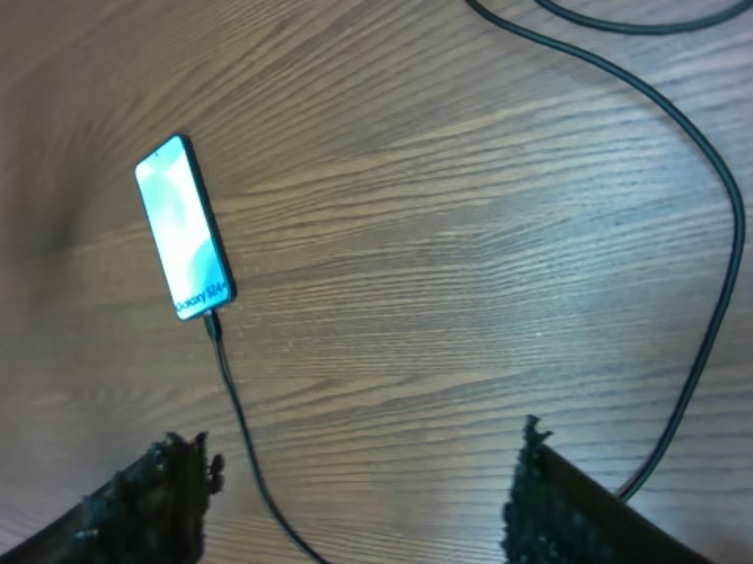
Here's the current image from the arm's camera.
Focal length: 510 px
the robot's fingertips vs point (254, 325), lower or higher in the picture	Lower
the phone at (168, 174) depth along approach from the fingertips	38.7 centimetres
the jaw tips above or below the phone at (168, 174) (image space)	Below
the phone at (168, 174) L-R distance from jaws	Left by 18.0 centimetres
